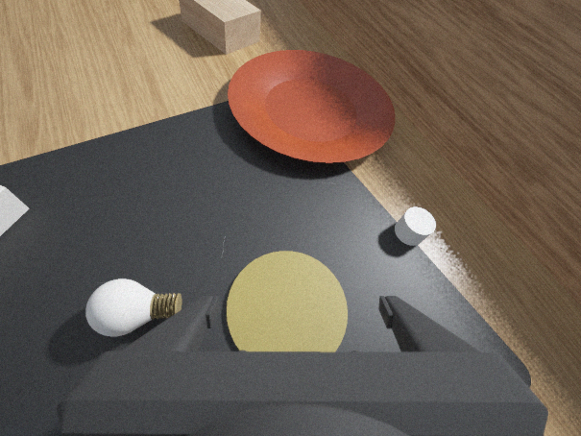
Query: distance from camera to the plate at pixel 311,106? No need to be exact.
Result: Roughly 36 cm from the viewpoint.
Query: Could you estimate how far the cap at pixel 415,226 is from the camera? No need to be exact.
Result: Approximately 26 cm.
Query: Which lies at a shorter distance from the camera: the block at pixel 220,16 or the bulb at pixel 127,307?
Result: The bulb, by the look of it.
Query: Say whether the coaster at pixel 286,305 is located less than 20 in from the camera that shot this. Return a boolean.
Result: true
